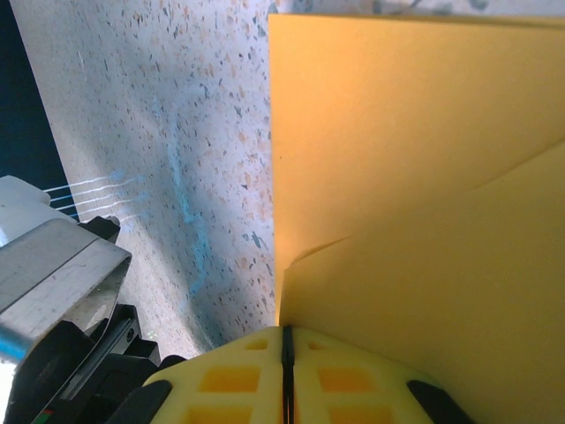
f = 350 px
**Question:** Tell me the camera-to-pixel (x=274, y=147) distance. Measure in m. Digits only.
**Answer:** 0.079

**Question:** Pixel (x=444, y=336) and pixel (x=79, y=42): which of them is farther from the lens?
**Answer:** pixel (x=79, y=42)

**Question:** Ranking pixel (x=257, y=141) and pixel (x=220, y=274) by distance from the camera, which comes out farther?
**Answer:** pixel (x=220, y=274)

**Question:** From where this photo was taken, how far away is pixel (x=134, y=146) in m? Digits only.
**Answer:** 0.175

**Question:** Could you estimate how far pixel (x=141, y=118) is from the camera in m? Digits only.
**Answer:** 0.153

